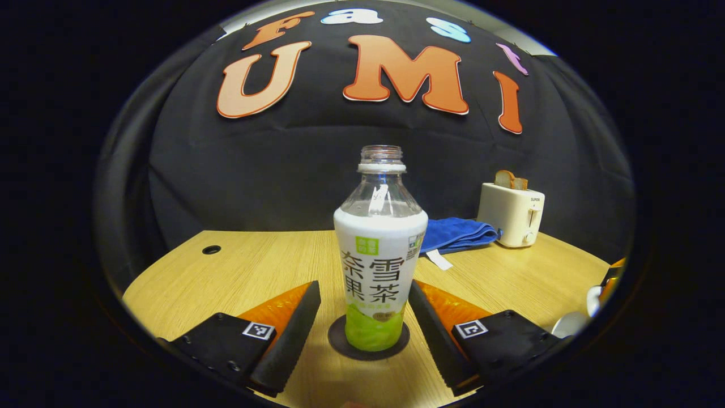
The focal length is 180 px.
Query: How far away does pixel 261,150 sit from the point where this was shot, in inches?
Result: 15.4 inches
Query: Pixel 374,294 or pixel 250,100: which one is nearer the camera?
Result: pixel 374,294
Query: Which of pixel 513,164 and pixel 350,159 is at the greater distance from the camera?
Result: pixel 513,164
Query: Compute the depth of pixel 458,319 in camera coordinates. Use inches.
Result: 2.9 inches
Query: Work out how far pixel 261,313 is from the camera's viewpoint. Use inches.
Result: 3.2 inches
